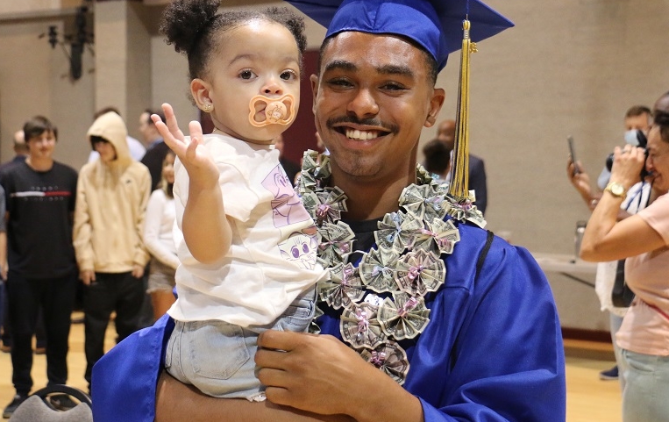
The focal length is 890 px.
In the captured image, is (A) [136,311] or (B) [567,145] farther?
(B) [567,145]

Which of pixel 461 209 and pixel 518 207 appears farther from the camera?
pixel 518 207

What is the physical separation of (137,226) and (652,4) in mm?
4830

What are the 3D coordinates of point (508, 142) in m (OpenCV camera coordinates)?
(1.63, -0.64, 8.37)

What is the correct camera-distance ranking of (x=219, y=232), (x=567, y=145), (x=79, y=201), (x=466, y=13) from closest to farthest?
1. (x=219, y=232)
2. (x=466, y=13)
3. (x=79, y=201)
4. (x=567, y=145)

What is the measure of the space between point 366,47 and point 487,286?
1.56 ft

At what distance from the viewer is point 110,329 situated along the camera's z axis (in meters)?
8.77

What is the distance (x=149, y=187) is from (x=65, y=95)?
4952 millimetres

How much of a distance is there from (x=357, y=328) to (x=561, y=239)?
271 inches

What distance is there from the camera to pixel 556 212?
8.16 metres

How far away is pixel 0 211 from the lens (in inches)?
216

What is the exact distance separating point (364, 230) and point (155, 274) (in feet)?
14.6

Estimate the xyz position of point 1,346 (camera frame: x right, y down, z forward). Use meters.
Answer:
(-2.91, 1.19, 7.64)

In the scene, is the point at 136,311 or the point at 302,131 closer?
the point at 136,311

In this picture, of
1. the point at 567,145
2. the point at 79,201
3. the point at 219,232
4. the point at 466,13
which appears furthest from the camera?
the point at 567,145

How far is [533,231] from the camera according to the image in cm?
828

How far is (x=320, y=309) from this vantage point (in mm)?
1620

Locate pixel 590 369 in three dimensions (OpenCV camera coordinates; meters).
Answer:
(1.99, 1.24, 7.02)

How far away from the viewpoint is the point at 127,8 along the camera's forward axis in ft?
32.5

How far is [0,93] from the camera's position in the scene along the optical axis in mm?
10857

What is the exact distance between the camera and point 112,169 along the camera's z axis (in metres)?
5.96

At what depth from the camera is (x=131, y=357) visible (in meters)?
1.62

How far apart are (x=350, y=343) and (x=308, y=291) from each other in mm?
122
